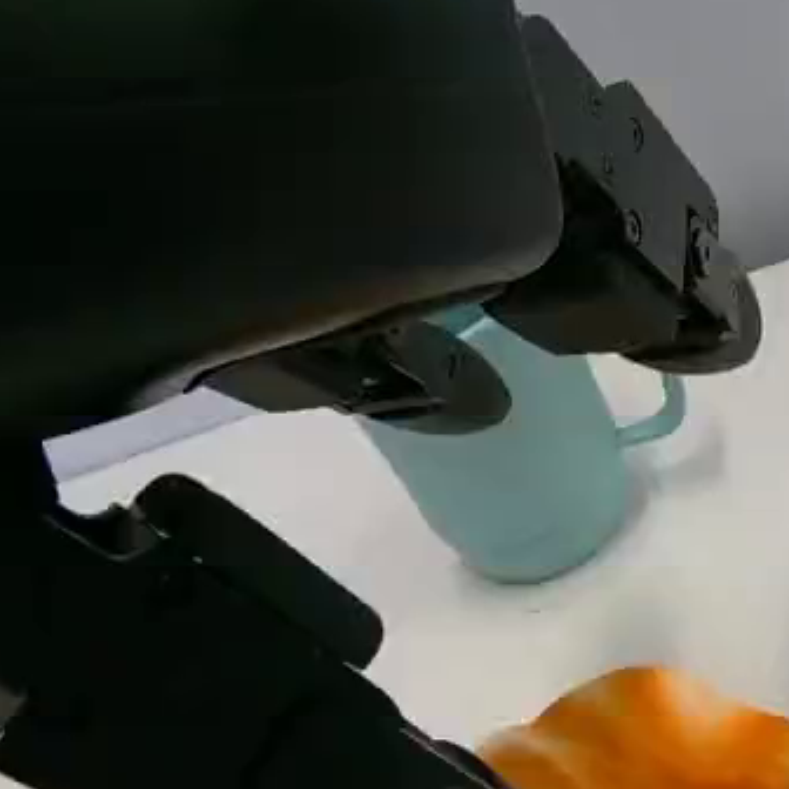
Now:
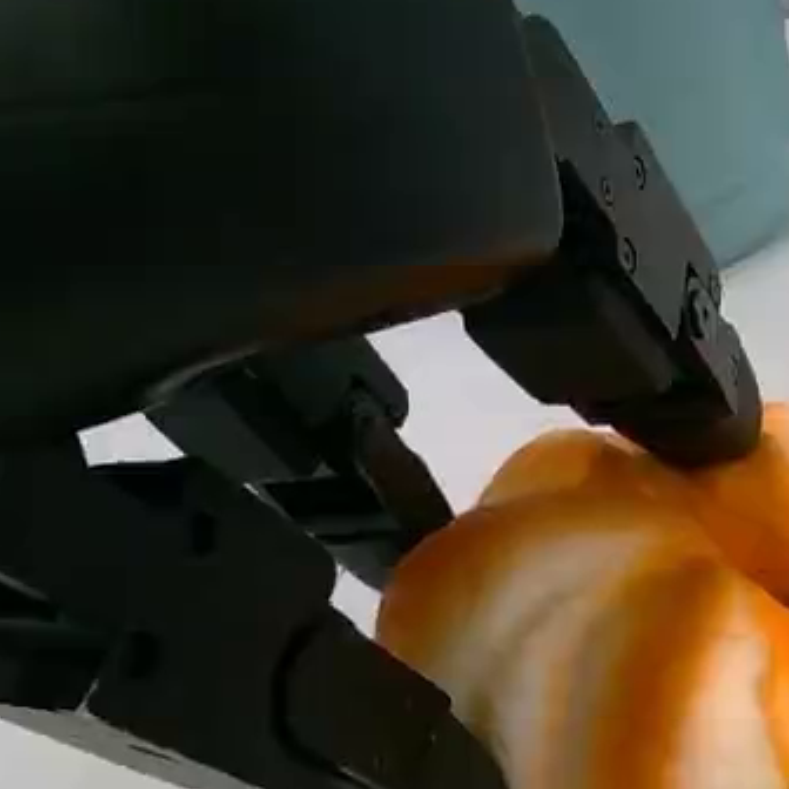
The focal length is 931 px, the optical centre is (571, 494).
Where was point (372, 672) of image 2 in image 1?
on the gripper
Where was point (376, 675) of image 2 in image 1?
on the gripper
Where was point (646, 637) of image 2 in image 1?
out of view
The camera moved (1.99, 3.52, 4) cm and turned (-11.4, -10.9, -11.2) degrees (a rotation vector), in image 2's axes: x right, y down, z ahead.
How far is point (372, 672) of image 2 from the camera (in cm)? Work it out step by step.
Match in image 1: it moves with the camera, so can't triangulate
Depth by eye ≈ 10.7 cm
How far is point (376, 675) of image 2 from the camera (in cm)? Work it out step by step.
Match in image 1: it moves with the camera, so can't triangulate
Depth by eye ≈ 10.8 cm
